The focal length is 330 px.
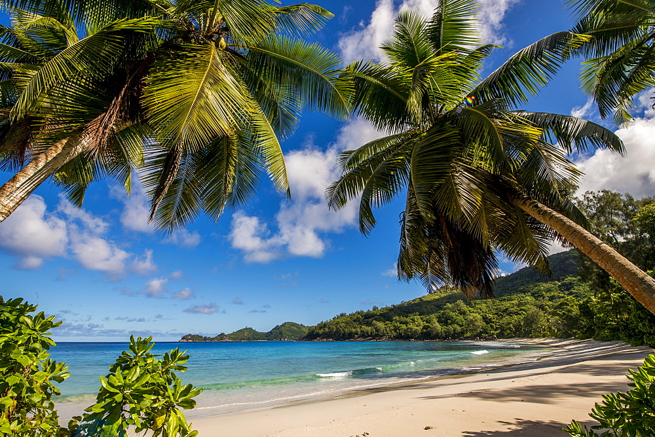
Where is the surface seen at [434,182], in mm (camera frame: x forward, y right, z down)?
(6062, 1966, -655)

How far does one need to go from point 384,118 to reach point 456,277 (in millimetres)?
4027

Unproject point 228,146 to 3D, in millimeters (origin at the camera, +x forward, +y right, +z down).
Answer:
(6551, -1956, -1423)

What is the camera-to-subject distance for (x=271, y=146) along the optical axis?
6.25 meters

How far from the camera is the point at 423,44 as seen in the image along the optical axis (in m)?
7.42

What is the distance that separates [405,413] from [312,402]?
511cm

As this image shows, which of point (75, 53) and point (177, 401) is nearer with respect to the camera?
point (177, 401)

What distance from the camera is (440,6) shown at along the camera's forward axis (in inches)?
273

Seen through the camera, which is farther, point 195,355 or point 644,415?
point 195,355

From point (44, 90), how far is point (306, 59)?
4053 mm

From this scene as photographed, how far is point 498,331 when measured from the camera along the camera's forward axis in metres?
71.8

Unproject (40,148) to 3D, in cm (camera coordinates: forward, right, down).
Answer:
(483, -419, -102)

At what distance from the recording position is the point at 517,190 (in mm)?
6512

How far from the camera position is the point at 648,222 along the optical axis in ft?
52.1

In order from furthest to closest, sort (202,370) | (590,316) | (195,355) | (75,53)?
(195,355) → (590,316) → (202,370) → (75,53)

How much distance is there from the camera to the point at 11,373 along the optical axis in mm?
2070

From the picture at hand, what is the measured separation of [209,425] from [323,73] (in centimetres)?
781

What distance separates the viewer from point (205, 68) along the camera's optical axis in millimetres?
4785

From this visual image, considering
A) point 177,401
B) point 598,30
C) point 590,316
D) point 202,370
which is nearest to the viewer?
point 177,401

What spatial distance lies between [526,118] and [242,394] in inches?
551

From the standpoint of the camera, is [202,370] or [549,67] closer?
[549,67]

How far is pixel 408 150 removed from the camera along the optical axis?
7.25 metres

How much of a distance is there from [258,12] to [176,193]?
403 cm
